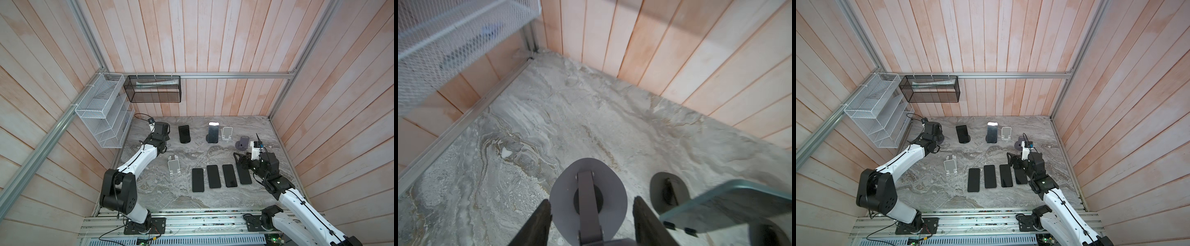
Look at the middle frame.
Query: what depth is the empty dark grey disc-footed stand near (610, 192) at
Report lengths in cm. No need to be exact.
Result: Somewhere near 16 cm.
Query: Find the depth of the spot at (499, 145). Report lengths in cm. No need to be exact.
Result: Around 28 cm.
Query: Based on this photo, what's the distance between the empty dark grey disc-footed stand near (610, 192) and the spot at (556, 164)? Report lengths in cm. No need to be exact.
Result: Roughly 15 cm.
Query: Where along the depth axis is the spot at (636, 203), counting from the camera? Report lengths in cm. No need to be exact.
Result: Looks like 9 cm.
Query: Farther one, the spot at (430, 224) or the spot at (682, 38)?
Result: Farther: the spot at (682, 38)
